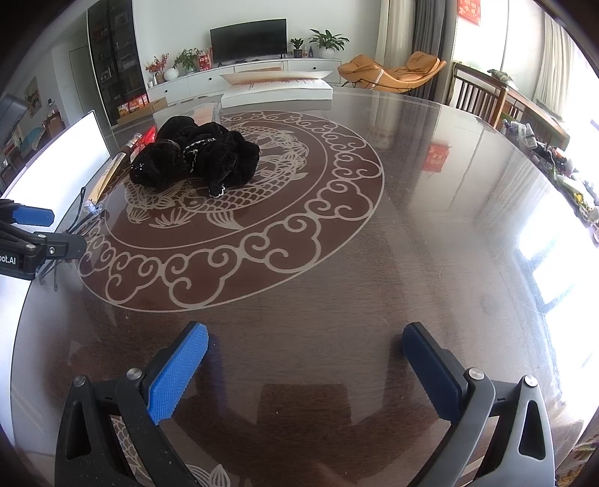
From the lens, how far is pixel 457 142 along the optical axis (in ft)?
0.901

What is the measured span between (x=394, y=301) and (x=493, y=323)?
0.078 metres

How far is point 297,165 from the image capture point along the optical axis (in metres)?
0.207

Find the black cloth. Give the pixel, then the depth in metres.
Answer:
(195,153), 0.178 metres

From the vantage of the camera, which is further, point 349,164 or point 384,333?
point 349,164

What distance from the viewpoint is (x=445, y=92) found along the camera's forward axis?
1.522 m

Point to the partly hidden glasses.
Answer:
[80,219]

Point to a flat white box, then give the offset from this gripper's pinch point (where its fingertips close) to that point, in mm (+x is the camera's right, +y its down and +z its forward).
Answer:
(277, 89), offset (-47, -336, 203)

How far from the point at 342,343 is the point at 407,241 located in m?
0.087

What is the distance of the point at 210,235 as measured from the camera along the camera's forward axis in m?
0.155

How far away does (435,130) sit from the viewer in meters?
0.292

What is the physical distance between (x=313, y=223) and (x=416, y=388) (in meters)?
0.124

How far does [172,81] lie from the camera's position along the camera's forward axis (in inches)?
72.86

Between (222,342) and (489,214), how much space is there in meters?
0.254

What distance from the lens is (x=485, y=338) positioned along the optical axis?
105 millimetres

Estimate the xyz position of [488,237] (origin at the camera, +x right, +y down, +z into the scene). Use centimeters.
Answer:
(16.4, -1.7, 15.5)

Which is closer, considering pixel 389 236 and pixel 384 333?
pixel 384 333

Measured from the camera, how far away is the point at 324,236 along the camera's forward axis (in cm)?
15.4

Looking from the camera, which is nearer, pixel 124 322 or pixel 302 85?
pixel 124 322

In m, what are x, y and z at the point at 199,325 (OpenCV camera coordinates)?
(-0.051, 0.034, 0.102)
